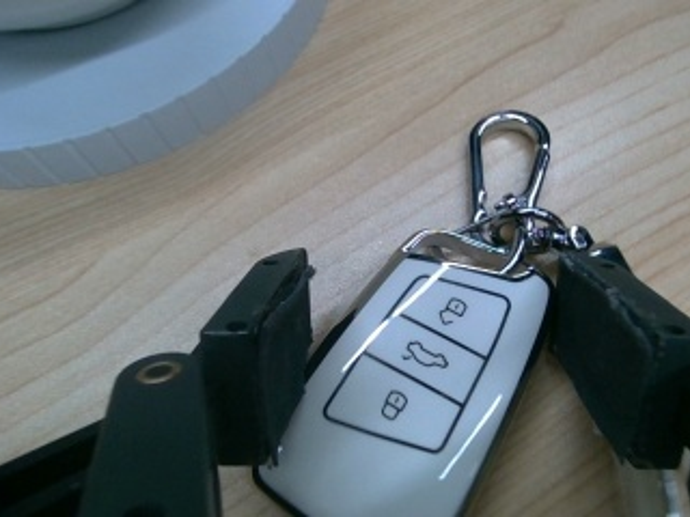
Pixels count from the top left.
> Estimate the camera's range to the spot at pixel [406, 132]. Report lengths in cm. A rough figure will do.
From the lens, the spot at pixel [406, 132] is about 14 cm away.
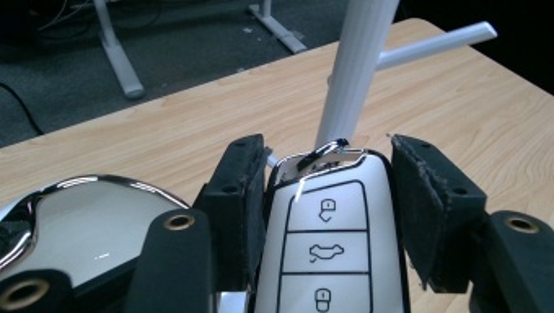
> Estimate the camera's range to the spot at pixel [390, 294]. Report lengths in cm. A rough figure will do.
From the lens, the spot at pixel [390, 294] is about 8 cm away.
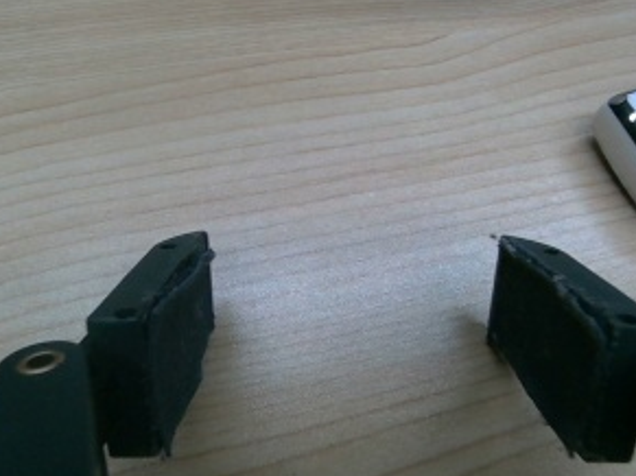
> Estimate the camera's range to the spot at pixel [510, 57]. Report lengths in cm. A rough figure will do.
From the lens, the spot at pixel [510, 57] is about 16 cm away.
